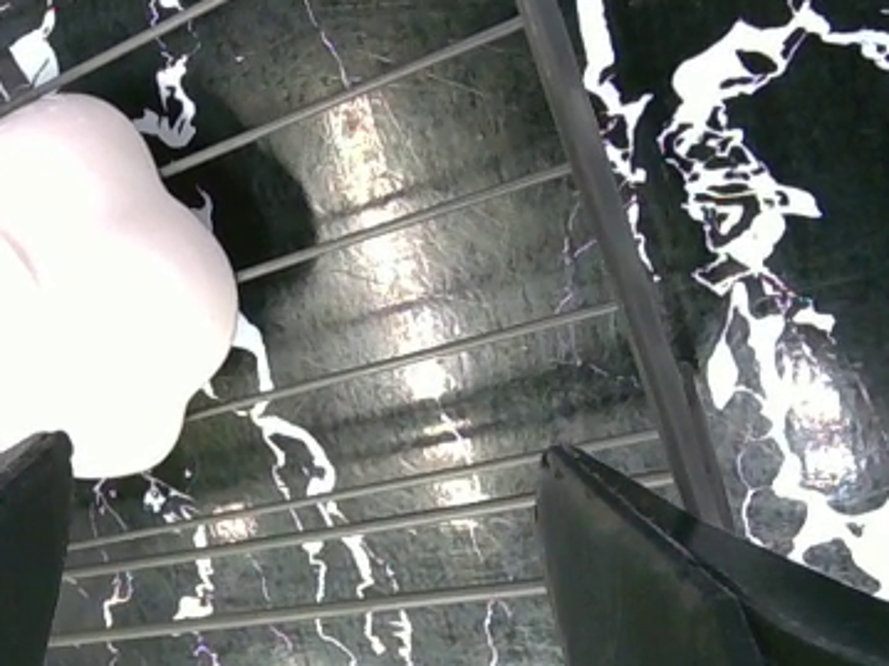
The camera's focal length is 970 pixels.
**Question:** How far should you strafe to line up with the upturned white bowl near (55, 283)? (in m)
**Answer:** Left by 0.052 meters.

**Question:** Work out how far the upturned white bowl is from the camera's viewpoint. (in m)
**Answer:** 0.210 meters.

